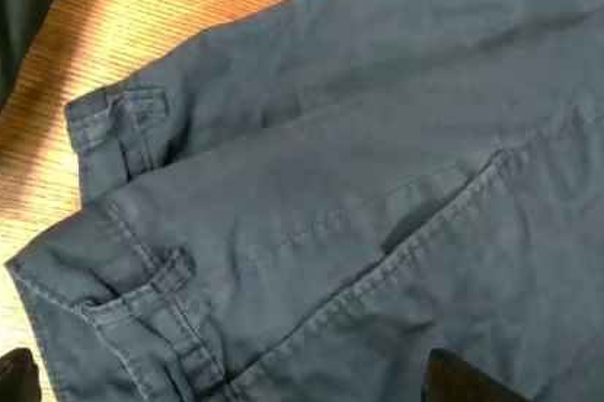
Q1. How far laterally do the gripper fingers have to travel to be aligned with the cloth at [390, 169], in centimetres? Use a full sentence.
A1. The TCP must translate sideways to align with the cloth at [390, 169], by 7.0 cm right.

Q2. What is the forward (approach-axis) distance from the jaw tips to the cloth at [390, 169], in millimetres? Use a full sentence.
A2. Only counting the approach direction, the cloth at [390, 169] is forward of the fingertip plane by 127 mm.

